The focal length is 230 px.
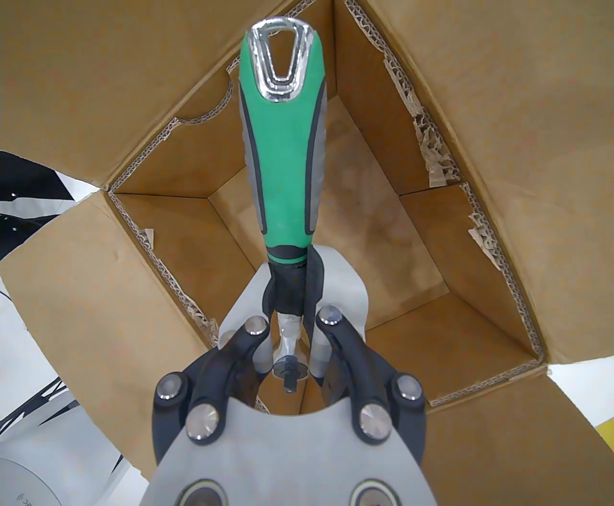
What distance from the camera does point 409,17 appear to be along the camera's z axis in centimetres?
11.5

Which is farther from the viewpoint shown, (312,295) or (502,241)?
(502,241)

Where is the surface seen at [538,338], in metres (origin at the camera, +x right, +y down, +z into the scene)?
(0.177, 0.059, 0.153)

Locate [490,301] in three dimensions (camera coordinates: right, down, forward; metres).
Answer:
(0.173, 0.040, 0.195)

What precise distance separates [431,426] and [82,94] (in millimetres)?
333

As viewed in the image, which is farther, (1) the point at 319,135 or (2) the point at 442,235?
(2) the point at 442,235

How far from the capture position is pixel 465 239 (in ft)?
0.592

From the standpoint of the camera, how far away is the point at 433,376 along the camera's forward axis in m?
0.203

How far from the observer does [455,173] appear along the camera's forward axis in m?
0.144

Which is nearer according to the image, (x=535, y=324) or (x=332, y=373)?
(x=332, y=373)

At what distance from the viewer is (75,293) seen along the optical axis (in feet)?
0.620

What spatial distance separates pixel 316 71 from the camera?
0.223 feet

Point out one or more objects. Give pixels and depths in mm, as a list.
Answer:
- wrench (283, 158): 81 mm

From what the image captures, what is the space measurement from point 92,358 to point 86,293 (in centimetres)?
5.5

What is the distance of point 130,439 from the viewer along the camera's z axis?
0.638 feet

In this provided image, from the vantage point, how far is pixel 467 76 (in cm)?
11.4

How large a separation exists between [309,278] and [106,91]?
169 millimetres

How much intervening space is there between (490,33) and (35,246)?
1.149 feet
